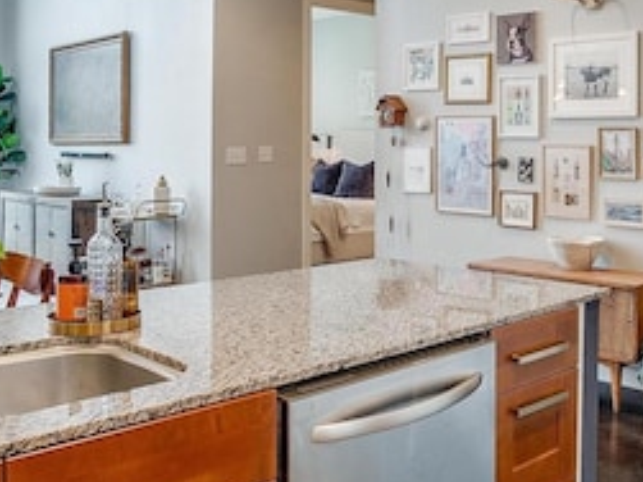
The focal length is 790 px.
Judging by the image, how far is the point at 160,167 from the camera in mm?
6082

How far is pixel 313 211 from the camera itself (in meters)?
6.26

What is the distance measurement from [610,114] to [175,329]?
293 cm

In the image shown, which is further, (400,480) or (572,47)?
(572,47)

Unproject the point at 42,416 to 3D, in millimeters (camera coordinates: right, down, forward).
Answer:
(-407, 254, 1266)

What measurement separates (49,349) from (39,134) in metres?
6.73

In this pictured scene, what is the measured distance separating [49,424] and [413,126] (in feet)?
13.0

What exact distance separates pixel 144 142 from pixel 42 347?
15.4 feet

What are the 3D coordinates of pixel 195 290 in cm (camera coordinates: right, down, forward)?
(-33, 13, 222)

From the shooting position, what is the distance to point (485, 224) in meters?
4.60

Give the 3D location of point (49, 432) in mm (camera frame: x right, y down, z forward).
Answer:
(-372, 260, 1193)

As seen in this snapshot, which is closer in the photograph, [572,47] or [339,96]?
[572,47]

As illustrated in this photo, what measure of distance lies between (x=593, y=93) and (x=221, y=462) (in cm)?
326

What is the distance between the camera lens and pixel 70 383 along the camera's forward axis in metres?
1.72

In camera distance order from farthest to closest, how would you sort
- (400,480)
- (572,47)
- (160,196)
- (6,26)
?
(6,26), (160,196), (572,47), (400,480)

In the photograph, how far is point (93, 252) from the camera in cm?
177

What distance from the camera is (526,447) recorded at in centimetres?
194

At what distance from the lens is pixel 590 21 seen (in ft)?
13.0

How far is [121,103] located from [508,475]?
5199 mm

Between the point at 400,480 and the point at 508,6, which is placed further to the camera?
the point at 508,6

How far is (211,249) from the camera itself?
560 centimetres

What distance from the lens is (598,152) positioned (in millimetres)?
4032

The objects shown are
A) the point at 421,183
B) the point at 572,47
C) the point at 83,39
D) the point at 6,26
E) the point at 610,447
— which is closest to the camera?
the point at 610,447
